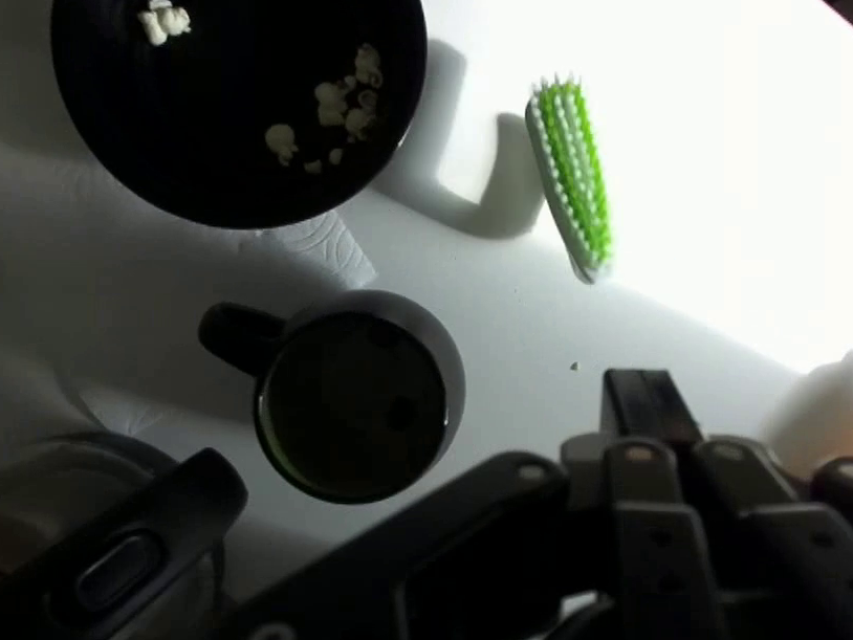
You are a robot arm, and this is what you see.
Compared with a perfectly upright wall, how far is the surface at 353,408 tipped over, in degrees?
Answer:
88 degrees
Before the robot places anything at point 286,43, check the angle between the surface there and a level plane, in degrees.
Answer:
1 degree
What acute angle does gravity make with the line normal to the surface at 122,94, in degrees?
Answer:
74 degrees
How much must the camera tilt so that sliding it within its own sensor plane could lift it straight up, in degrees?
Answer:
86 degrees
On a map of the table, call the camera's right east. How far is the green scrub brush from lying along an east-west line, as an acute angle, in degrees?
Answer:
75 degrees
